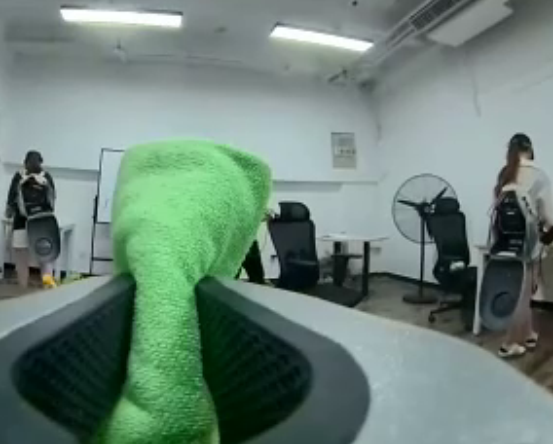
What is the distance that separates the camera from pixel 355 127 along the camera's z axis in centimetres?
454.7

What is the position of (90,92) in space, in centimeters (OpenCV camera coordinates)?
(-232.9, -159.6, 297.0)

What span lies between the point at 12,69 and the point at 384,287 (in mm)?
5777

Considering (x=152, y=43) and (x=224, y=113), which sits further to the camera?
(x=224, y=113)

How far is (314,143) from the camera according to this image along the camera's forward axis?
4272 mm

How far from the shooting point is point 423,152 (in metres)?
3.969

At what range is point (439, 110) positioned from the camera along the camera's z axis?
11.943 ft

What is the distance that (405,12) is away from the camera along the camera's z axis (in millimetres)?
3125

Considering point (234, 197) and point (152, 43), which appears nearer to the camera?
point (234, 197)

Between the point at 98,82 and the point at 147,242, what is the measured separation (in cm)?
404.1

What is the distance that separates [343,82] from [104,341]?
4.940m

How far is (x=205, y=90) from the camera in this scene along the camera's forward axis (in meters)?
3.604

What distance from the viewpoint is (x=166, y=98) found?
3404mm

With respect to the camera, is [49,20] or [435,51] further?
[435,51]

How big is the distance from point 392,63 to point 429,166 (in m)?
1.583

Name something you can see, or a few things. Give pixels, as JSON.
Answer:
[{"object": "cloth", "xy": [170, 289]}]

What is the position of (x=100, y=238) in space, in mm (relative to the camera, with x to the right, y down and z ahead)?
(-2036, 298, 3138)

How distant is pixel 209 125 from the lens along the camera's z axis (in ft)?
12.015
